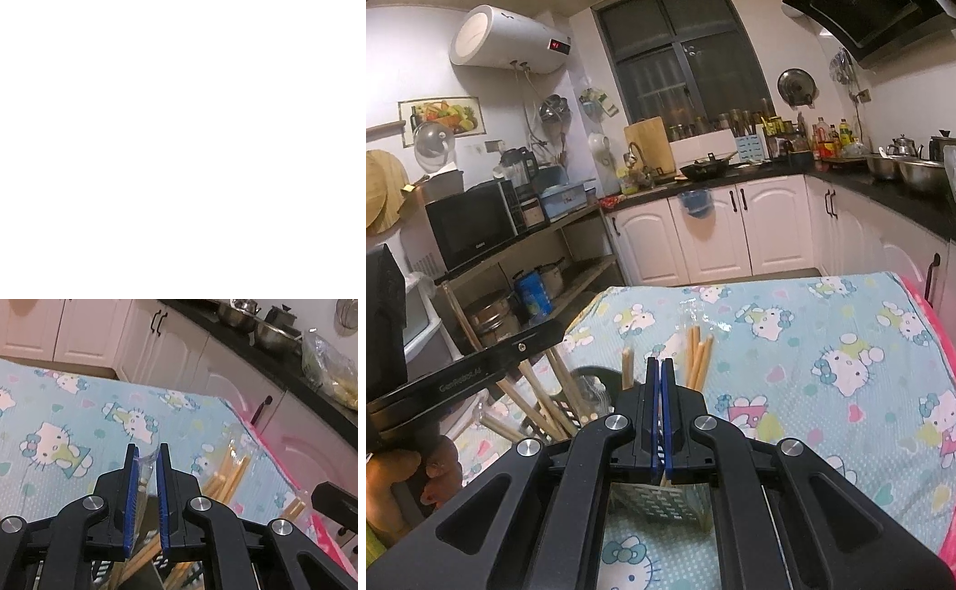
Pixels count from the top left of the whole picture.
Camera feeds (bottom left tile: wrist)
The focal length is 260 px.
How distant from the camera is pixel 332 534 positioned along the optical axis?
1.708 feet

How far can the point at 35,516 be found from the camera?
0.901ft

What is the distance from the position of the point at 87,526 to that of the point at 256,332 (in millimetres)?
771

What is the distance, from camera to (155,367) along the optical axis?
3.985 ft

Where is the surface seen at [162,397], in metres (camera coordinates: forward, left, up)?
(0.627, 0.041, 0.114)

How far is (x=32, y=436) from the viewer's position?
365mm

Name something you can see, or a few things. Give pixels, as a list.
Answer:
- clear-wrapped chopstick [145,485]

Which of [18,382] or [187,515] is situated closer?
[187,515]

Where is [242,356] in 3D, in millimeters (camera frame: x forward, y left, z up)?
(749, -197, 260)

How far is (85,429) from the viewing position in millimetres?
432

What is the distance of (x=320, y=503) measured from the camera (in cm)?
14.7

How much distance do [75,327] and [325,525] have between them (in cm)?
156.9

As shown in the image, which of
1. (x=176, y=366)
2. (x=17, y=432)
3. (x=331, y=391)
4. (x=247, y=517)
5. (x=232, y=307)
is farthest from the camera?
(x=176, y=366)

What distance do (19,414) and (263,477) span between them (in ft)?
1.566

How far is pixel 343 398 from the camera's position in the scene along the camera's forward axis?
0.544 metres

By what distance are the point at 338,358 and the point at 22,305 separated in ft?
4.978

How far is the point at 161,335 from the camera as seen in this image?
1.161 m

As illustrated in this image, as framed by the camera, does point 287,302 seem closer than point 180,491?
No
